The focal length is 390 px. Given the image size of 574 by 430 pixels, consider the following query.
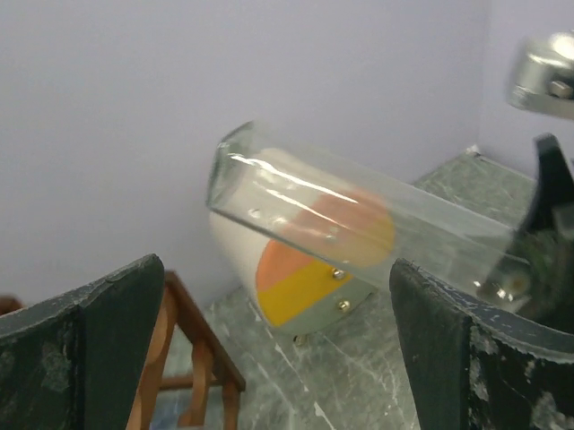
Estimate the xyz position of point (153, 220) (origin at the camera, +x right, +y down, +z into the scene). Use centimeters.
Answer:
(-20.8, 0.9, 60.8)

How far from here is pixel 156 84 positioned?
1.706 feet

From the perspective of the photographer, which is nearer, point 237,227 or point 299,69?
point 237,227

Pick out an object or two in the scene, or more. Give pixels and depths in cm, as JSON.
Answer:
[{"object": "wine bottle", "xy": [343, 216], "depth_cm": 22.6}, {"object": "drawer box", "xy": [229, 240], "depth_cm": 55.6}, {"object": "wine rack", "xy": [200, 350], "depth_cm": 47.9}]

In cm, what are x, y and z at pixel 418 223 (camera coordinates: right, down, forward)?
(7.7, 0.5, 22.7)

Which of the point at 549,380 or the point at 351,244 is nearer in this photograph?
the point at 549,380

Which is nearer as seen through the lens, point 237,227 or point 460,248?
point 460,248

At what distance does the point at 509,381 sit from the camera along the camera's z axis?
6.9 centimetres

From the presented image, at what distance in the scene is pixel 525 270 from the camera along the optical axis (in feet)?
0.78

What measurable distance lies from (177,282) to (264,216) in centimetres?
23.3

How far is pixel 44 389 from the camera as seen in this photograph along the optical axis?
2.99 inches

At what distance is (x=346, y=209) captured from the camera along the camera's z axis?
0.738 ft

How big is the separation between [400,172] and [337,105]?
0.24 metres

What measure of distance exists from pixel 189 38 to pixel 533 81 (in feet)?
1.50

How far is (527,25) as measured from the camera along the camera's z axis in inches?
27.06

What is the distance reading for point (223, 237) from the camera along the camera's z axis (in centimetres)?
56.9

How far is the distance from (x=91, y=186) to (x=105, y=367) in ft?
1.64

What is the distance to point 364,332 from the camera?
61.2 cm
